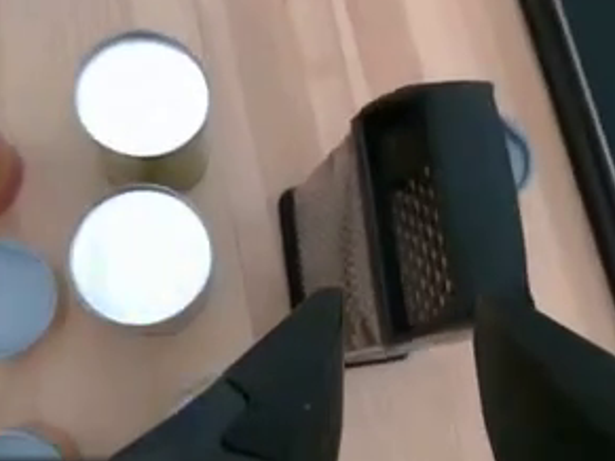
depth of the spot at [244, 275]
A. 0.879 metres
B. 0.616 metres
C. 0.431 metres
C

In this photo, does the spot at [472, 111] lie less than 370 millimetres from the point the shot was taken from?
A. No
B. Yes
B

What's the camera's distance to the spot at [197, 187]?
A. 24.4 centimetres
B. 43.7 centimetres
B

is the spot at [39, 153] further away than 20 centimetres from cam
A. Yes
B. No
A

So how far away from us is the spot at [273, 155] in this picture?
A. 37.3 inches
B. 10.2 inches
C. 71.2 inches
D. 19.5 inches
D

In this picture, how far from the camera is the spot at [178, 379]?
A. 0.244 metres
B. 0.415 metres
B

